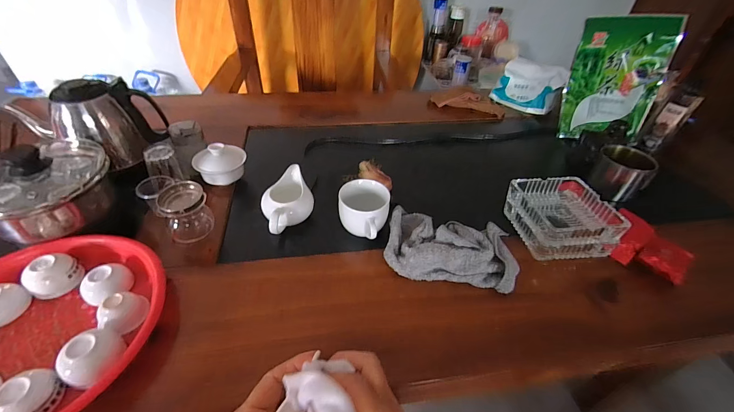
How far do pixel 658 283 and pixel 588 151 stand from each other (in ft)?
1.052

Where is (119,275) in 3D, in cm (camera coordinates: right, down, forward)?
(-31.1, 8.7, 40.4)

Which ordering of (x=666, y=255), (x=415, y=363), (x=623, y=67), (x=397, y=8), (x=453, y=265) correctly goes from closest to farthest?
(x=415, y=363) → (x=453, y=265) → (x=666, y=255) → (x=623, y=67) → (x=397, y=8)

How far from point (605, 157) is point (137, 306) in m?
0.767

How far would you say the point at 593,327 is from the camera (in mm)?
394

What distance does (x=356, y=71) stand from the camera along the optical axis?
5.453 feet

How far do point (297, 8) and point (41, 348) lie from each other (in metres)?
1.382

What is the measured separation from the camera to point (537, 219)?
45.3cm

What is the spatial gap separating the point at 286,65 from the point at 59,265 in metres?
1.411

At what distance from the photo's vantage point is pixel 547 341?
391mm

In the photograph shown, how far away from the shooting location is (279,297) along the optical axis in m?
0.418

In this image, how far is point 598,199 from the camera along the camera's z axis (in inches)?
18.95

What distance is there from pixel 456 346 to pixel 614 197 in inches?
17.66

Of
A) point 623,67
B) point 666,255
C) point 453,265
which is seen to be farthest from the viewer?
point 623,67

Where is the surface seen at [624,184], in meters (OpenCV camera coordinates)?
(0.460, -0.038, 0.576)

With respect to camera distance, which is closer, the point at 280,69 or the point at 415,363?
the point at 415,363

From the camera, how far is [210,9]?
1.445m

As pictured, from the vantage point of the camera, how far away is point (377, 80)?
1.524 meters

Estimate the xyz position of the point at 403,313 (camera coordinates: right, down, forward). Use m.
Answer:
(0.046, 0.136, 0.406)

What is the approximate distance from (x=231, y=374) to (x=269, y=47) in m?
1.588

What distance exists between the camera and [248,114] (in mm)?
968

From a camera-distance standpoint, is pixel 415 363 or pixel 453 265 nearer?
pixel 415 363
